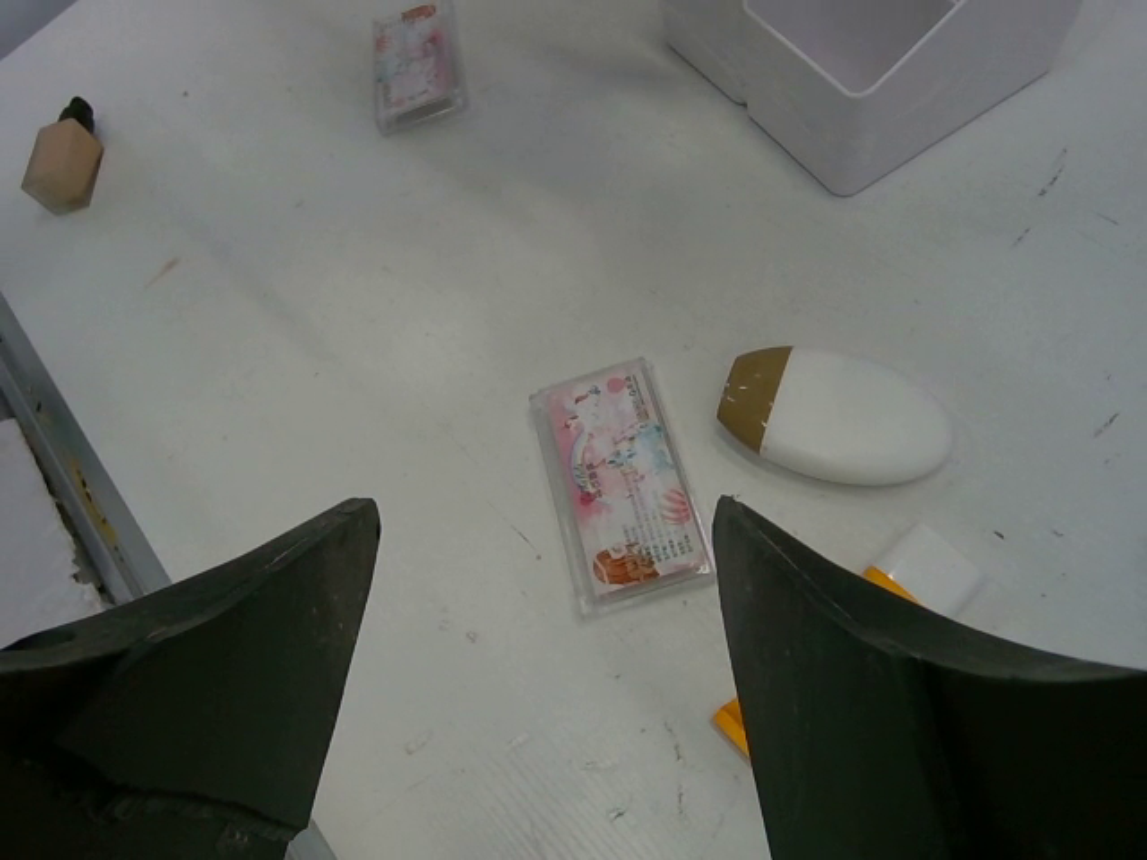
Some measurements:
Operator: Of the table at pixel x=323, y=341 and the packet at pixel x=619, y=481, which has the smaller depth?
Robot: I'd say the packet.
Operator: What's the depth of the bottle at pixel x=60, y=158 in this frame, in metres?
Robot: 0.534 metres from the camera.
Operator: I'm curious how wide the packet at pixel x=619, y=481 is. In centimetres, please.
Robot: I'd say 6.6 centimetres.
